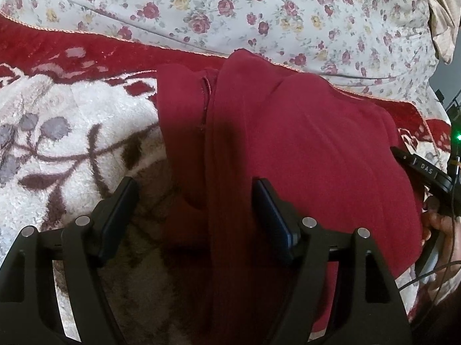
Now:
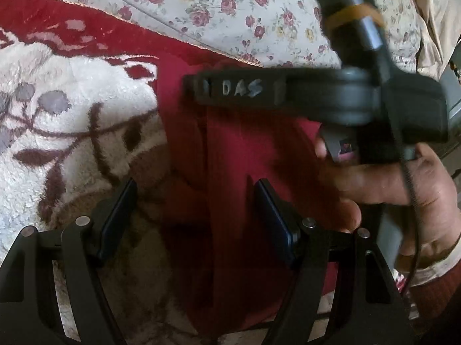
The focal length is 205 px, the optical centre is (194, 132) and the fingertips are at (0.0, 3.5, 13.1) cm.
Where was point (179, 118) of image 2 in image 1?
[179, 127]
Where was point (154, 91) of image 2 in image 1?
[155, 105]
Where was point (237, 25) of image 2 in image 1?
[239, 26]
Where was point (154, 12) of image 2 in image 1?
[152, 27]
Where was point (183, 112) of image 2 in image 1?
[183, 120]
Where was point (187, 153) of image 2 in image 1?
[189, 165]
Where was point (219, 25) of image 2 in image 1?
[221, 29]
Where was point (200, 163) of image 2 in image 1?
[202, 175]
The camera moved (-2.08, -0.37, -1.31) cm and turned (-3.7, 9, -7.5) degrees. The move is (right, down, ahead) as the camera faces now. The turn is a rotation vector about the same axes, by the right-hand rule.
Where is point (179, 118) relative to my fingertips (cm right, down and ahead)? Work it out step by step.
In image 1: (179, 127)
Lens distortion: small
Corrected for the turn = (179, 127) rotated by (3.7, -9, 7.5) degrees = (148, 109)
Shift in x = 148 - 179 = -31 px
Pixels from centre = 148 - 194 = -46 px
Depth = (focal length · move right - pixels from centre · move ahead) / shift = (205 · (-2.08) - (-46) · (-1.31)) / (-31) = (-426.4 - 60.26) / (-31) = -486.66 / (-31) = 15.7 cm
Right of the camera = (x - centre x) · depth / focal length = (179 - 194) · 15.7 / 205 = -1.1 cm
Down from the camera = (y - centre y) · depth / focal length = (118 - 132) · 15.7 / 205 = -1.1 cm
Offset = (right, down, depth) - fingertips = (-1.1, -1.1, 15.7) - (0.0, 3.5, 13.1) = (-1.1, -4.6, 2.6) cm
Between the fingers? no
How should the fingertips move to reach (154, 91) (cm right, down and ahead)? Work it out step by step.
In image 1: (155, 105)
Lens distortion: small
Corrected for the turn = (155, 105) rotated by (3.7, -9, 7.5) degrees = (125, 83)
Shift in x = 125 - 154 = -29 px
Pixels from centre = 125 - 194 = -69 px
Depth = (focal length · move right - pixels from centre · move ahead) / shift = (205 · (-2.08) - (-69) · (-1.31)) / (-29) = (-426.4 - 90.39) / (-29) = -516.79 / (-29) = 17.8 cm
Right of the camera ≈ -3.6 cm
Down from the camera ≈ -3.7 cm
Offset = (right, down, depth) - fingertips = (-3.6, -3.7, 17.8) - (0.0, 3.5, 13.1) = (-3.6, -7.2, 4.7) cm
Between the fingers? no
